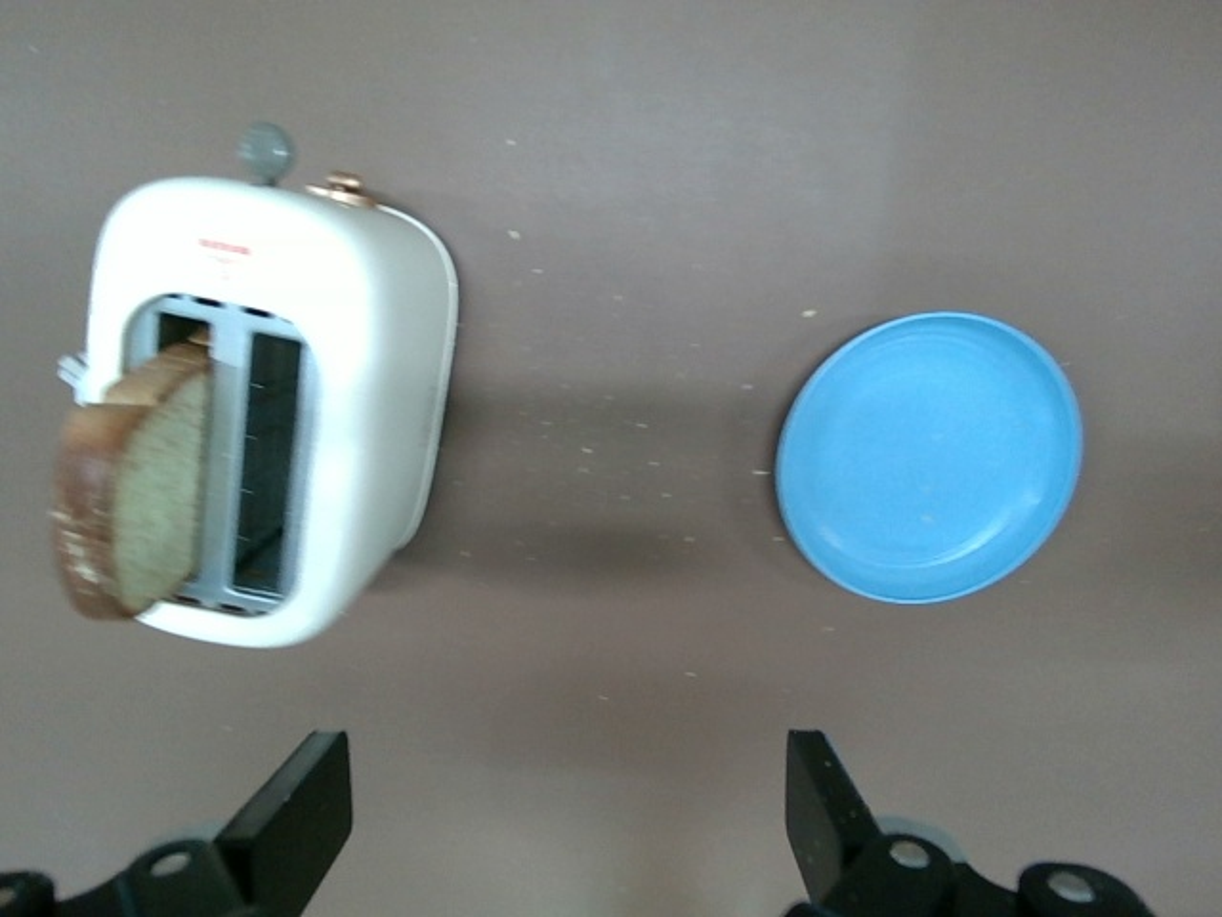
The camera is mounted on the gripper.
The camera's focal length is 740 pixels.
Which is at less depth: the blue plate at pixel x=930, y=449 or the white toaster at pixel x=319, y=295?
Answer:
the white toaster
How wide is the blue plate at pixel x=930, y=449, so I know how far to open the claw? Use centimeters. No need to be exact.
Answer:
20 centimeters
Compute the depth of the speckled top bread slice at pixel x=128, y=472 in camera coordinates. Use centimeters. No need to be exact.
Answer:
29 centimeters
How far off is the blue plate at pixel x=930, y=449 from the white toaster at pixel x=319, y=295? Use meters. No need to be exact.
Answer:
0.39 meters
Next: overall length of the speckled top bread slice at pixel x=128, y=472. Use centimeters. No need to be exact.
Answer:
10 centimeters
